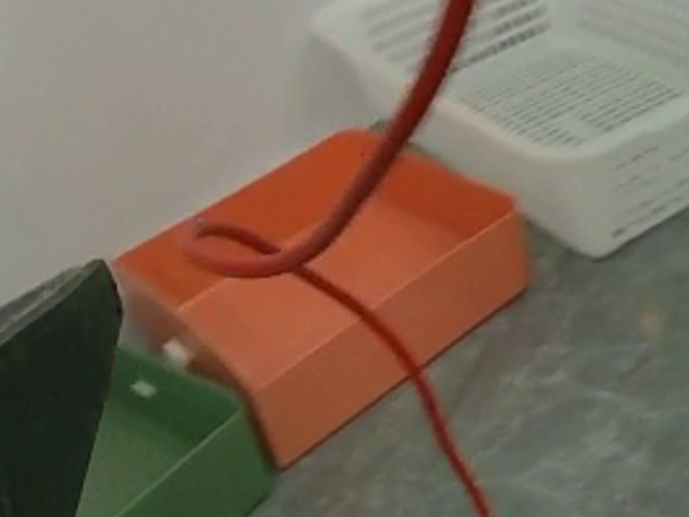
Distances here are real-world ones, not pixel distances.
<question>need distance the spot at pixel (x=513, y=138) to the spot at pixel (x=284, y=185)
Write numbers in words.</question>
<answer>twenty centimetres</answer>
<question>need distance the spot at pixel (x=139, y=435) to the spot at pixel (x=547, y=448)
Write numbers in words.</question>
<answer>twenty-three centimetres</answer>
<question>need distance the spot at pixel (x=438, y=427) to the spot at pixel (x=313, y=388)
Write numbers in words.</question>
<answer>seven centimetres</answer>
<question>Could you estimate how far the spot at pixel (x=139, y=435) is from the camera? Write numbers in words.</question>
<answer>sixty centimetres</answer>
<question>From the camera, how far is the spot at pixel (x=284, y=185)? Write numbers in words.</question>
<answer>seventy-one centimetres</answer>
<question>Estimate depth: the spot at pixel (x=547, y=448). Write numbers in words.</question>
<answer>fifty-two centimetres</answer>
